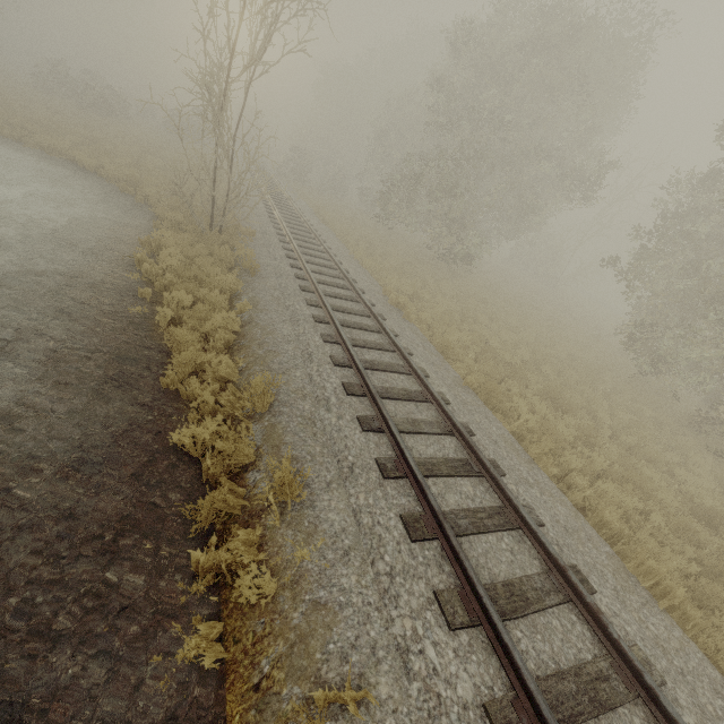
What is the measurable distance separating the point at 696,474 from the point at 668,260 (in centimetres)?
912

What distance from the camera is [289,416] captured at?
606 centimetres

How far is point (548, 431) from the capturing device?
9.10 meters

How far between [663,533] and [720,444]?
7580 millimetres

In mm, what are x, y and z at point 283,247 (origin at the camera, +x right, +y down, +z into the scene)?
(-3013, -4401, 13875)

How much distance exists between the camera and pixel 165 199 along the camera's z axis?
15.7 m

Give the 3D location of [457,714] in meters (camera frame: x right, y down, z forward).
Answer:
(0.86, 3.16, 3.24)

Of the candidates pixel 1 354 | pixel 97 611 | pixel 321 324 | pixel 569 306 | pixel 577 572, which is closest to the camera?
pixel 97 611

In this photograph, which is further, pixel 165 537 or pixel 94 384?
pixel 94 384

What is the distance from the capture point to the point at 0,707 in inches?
113

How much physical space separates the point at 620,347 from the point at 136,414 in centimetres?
2373

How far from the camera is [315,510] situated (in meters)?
4.68

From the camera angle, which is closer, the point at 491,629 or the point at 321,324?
the point at 491,629

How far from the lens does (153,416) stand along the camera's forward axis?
229 inches

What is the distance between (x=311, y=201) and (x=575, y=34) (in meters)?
17.4

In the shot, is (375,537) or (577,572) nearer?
(375,537)

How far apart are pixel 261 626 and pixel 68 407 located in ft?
14.1

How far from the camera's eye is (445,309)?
15.9 m

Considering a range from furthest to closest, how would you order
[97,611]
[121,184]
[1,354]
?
[121,184]
[1,354]
[97,611]

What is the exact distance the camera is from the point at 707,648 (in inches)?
204

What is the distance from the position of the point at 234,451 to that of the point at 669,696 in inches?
237
